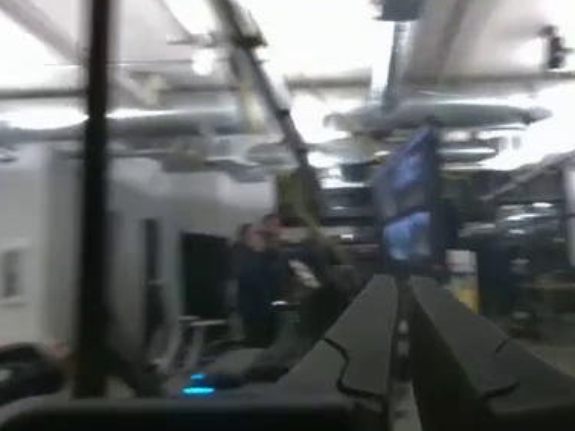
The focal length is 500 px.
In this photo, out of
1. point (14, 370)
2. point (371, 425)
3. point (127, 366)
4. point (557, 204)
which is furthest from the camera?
point (557, 204)

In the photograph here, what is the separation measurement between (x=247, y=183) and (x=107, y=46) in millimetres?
4070

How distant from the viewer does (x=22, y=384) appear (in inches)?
36.06

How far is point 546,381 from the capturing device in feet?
0.193

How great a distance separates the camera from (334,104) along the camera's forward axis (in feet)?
13.667

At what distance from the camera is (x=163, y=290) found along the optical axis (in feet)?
12.369

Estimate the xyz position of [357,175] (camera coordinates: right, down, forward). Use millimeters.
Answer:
(659, -368, 4558)

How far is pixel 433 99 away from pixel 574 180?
1659 millimetres

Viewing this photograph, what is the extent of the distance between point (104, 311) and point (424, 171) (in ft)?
2.340

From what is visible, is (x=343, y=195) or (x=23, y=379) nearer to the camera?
(x=23, y=379)

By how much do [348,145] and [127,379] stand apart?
397.6 centimetres

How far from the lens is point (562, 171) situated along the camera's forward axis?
447.7 centimetres

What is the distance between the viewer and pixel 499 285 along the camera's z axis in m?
4.519

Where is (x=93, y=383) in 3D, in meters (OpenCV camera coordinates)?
(-0.273, 0.240, 0.752)

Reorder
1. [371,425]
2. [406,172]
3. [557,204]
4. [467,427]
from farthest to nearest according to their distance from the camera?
[557,204] → [406,172] → [467,427] → [371,425]

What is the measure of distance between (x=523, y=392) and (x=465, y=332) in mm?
18

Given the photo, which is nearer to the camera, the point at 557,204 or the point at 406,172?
the point at 406,172

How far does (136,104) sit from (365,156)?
1985 mm

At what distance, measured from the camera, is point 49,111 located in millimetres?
4346

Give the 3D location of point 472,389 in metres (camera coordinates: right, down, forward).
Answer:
(0.025, 0.023, 0.064)

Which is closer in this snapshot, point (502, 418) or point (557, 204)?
point (502, 418)

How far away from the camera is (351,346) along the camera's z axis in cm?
7.1

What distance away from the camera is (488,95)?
402.4cm
